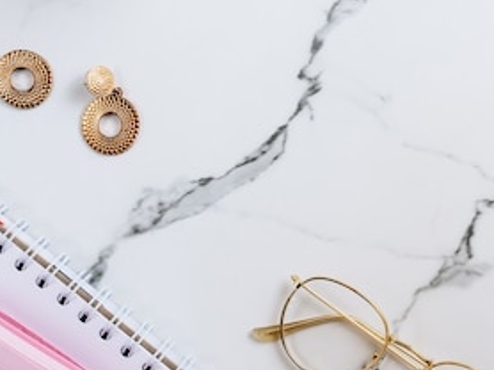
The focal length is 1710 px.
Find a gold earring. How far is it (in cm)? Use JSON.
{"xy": [9, 72], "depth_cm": 78.1}
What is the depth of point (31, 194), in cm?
78.3
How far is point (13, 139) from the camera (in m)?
0.78
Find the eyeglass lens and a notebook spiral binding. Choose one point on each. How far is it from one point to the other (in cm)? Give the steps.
Eyeglass lens: at (333, 329), depth ≈ 78.4 cm
Notebook spiral binding: at (86, 299), depth ≈ 77.8 cm
Offset across the image ≈ 11.3 cm
Depth offset = 78.4 - 77.8 = 0.6 cm
Total distance = √(offset across the image² + depth offset²) = √(11.3² + 0.6²) = 11.3 cm
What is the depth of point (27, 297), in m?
0.78
